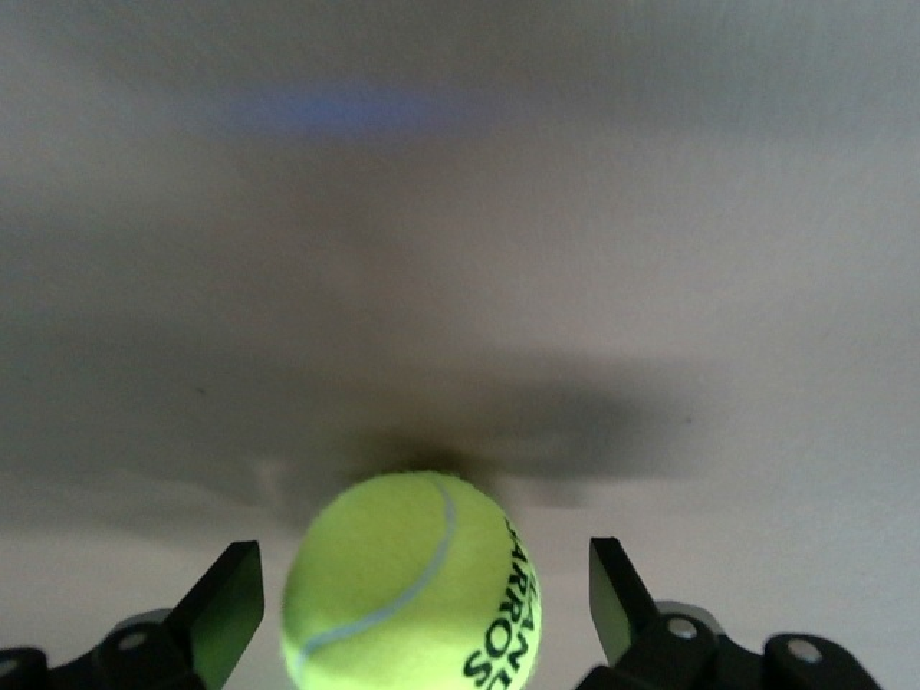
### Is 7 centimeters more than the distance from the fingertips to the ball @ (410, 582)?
yes

